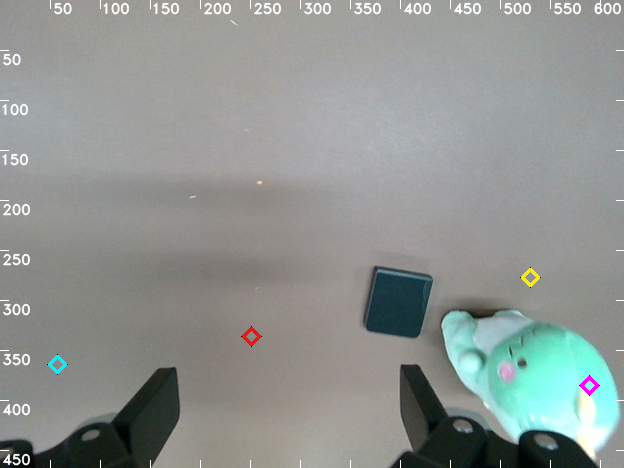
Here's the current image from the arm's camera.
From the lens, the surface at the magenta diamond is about 12.2 inches away.
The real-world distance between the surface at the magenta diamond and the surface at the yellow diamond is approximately 7.2 inches.
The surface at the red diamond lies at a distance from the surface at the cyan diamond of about 10.5 inches.
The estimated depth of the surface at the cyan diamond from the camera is 19.8 inches.
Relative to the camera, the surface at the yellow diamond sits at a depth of 18.5 inches.
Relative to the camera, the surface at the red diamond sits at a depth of 19.3 inches.
